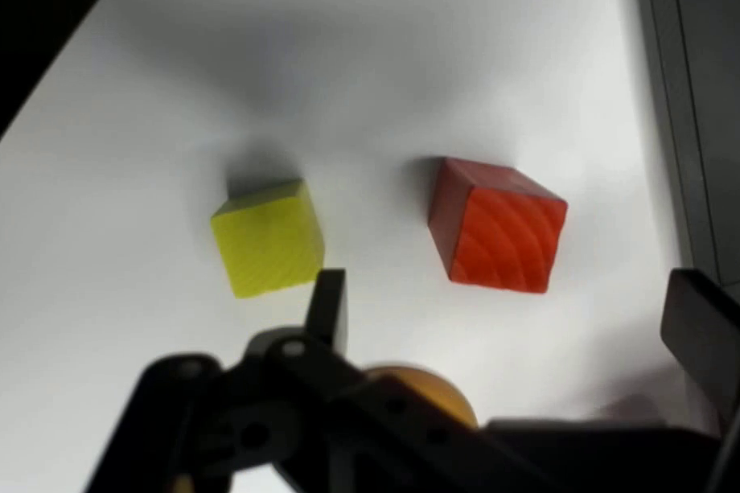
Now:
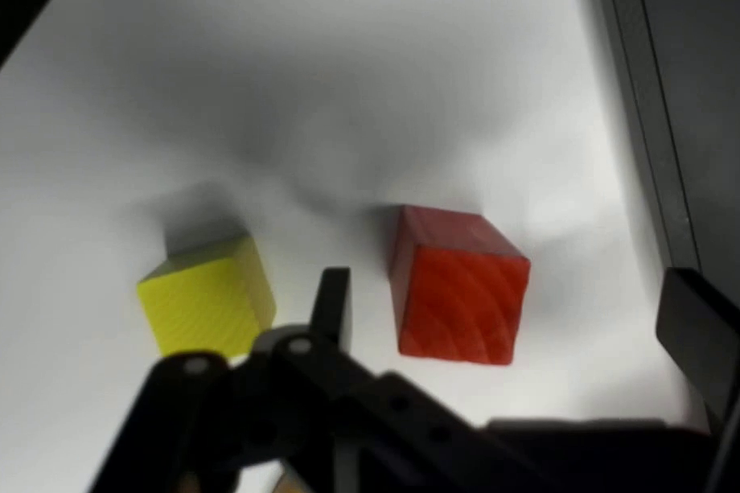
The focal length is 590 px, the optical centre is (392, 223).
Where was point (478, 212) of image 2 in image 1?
[511, 165]
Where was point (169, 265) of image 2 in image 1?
[230, 205]
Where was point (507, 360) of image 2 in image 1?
[542, 289]
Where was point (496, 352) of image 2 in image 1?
[534, 282]
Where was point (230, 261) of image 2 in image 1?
[289, 201]
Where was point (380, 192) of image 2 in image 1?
[422, 144]
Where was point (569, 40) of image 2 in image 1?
[602, 6]
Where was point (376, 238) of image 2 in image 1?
[418, 185]
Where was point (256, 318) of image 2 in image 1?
[313, 252]
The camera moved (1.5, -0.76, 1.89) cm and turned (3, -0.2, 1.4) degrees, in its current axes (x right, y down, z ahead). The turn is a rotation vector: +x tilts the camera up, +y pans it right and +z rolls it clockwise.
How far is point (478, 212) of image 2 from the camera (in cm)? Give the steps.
In image 1: (511, 165)
Lens distortion: small
Corrected for the turn = (511, 165) rotated by (-3, 0.2, -1.4) degrees = (512, 193)
Parallax in x = 512 − 478 = 34 px
Pixels from centre = 512 − 392 = 120 px
Depth = (focal length × move right − pixels from centre × move ahead) / parallax = (590 × 1.5 − 120 × 1.89) / 34 = (885 − 226.8) / 34 = 658.2 / 34 = 19.4 cm
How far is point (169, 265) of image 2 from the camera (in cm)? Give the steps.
In image 1: (230, 205)
Lens distortion: small
Corrected for the turn = (230, 205) rotated by (-3, 0.2, -1.4) degrees = (232, 240)
Parallax in x = 232 − 169 = 63 px
Pixels from centre = 232 − 392 = -160 px
Depth = (focal length × move right − pixels from centre × move ahead) / parallax = (590 × 1.5 − (-160) × 1.89) / 63 = (885 − (-302.4)) / 63 = 1187.4 / 63 = 18.8 cm
